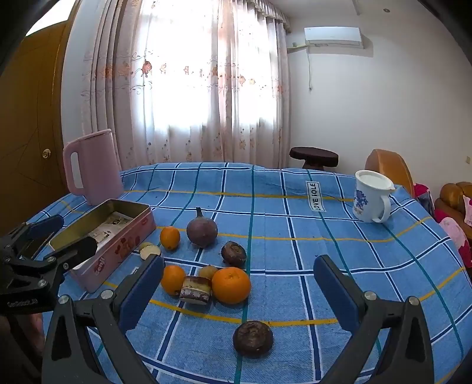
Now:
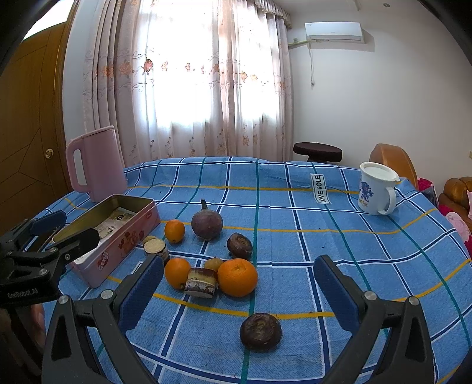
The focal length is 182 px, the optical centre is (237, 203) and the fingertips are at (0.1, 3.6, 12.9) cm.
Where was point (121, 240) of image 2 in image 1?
[117, 246]
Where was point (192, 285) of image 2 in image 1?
[187, 293]
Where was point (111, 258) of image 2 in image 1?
[107, 263]
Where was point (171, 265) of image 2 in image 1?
[166, 272]
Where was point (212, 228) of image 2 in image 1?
[207, 236]
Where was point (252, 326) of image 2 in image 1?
[245, 333]
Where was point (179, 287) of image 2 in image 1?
[174, 294]
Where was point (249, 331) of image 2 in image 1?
[242, 338]
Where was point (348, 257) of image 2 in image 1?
[341, 266]
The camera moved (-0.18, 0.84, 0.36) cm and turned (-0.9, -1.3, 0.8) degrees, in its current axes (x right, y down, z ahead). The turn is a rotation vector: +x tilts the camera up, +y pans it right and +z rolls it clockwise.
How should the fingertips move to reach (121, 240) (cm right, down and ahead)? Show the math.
Same point in image 1: (117, 246)
Lens distortion: too large to triangulate
Estimated depth ≈ 23.7 cm
Right of the camera ≈ -18.3 cm
Down from the camera ≈ 5.8 cm
From the fingertips = (right, down, depth) − fingertips = (-18.3, 5.8, 23.7) − (0.1, 3.6, 12.9) = (-18.4, 2.2, 10.8) cm
If I closed now, would that point be between the fingertips? no
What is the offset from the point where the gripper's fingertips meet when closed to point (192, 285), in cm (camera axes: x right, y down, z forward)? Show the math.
Same point in image 1: (187, 293)
Lens distortion: too large to triangulate
Estimated depth ≈ 17.3 cm
Right of the camera ≈ -4.8 cm
Down from the camera ≈ 8.7 cm
From the fingertips = (right, down, depth) − fingertips = (-4.8, 8.7, 17.3) − (0.1, 3.6, 12.9) = (-4.9, 5.1, 4.4) cm
If I closed now, would that point be between the fingertips? no
